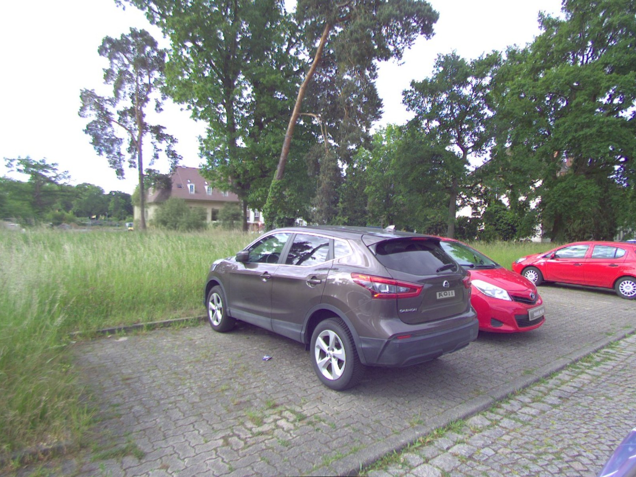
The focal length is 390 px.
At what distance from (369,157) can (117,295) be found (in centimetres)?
5374

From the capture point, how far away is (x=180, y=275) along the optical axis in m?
8.41

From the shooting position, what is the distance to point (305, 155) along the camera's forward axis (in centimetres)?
2819

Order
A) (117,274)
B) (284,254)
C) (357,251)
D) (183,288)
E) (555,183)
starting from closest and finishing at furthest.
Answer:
1. (357,251)
2. (284,254)
3. (117,274)
4. (183,288)
5. (555,183)

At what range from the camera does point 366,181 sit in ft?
189

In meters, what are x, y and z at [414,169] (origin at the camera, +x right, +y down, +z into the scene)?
(10.60, -7.31, 42.92)

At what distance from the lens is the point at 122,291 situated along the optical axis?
6424 mm

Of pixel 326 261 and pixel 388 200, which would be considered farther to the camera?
pixel 388 200

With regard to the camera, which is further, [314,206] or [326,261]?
[314,206]

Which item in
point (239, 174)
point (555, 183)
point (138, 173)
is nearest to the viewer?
point (239, 174)

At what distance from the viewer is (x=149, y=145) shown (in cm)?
4337

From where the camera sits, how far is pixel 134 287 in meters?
6.85

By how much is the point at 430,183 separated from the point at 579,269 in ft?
80.4

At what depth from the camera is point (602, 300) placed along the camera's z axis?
378 inches

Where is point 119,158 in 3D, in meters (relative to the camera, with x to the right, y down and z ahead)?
(-21.34, -8.24, 42.95)

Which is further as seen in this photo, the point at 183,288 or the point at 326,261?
the point at 183,288

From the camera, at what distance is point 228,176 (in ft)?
114

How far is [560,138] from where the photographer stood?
37.1 meters

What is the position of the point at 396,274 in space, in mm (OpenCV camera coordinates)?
(707, 313, 3556)

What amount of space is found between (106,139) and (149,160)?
16.2ft

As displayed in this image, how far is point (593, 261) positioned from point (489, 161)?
24.3m

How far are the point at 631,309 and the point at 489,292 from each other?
5.12 meters

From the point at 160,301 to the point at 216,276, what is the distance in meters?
1.48
